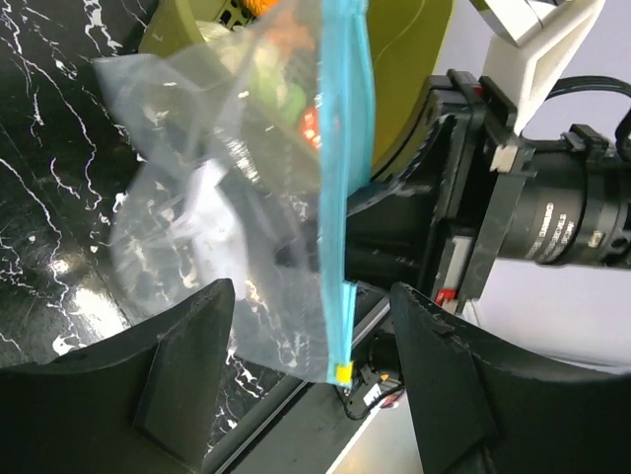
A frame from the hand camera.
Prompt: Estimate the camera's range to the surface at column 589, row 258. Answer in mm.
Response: 166 mm

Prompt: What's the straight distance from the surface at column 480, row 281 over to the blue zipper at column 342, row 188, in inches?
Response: 2.9 in

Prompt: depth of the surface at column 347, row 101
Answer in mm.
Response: 156 mm

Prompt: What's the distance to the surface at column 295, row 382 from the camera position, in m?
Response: 0.515 m

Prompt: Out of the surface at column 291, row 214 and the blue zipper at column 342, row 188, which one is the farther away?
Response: the surface at column 291, row 214

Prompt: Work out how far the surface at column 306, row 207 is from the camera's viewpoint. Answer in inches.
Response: 8.0 in

